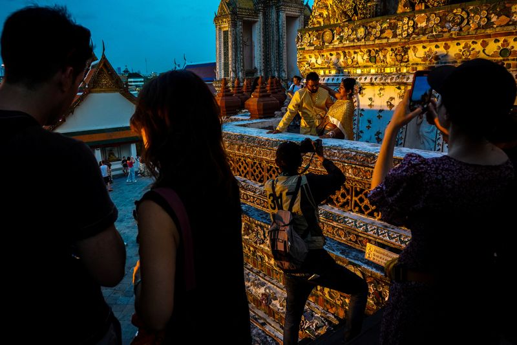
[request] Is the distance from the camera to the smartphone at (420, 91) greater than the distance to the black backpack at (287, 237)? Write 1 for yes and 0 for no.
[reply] 0
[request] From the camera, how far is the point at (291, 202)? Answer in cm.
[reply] Approx. 273.8 centimetres
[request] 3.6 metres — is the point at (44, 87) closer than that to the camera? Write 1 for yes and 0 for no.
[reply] 1
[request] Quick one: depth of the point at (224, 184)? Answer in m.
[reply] Approx. 1.811 metres
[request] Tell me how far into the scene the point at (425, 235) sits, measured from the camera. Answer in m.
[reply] Approx. 1.811 metres
